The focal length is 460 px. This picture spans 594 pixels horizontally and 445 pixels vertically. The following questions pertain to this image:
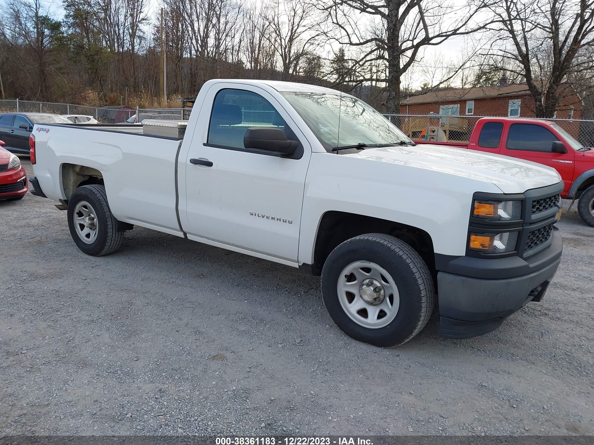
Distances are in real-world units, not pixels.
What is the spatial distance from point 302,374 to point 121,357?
1.31 metres

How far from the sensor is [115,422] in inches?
104

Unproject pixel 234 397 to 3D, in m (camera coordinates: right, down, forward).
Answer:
(-0.39, 1.10, 2.89)

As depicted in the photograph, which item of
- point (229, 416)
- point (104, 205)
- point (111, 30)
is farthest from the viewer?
point (111, 30)

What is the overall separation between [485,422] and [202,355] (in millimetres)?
1932

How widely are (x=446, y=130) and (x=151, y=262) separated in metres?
12.8

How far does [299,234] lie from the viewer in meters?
3.77

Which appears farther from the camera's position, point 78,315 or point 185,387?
point 78,315

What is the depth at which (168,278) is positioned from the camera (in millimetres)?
4945

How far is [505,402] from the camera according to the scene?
2.91 meters

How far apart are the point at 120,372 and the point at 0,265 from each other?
3041 millimetres

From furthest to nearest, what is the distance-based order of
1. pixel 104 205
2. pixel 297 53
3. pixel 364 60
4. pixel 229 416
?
pixel 297 53, pixel 364 60, pixel 104 205, pixel 229 416

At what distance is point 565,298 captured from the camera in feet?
15.1

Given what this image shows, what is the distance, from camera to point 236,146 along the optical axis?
4.15 metres

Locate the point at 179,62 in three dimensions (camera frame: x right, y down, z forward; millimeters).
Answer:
(-9645, -13193, 37754)

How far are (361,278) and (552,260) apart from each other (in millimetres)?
1454

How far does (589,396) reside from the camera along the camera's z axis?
117 inches

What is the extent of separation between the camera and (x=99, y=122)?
1084 inches

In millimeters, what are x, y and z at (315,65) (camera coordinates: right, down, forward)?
(729, -6167, 18012)

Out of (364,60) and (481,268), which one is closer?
(481,268)

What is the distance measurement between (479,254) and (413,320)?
65 cm

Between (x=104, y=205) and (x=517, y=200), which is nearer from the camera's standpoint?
(x=517, y=200)

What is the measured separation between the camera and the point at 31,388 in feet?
9.60
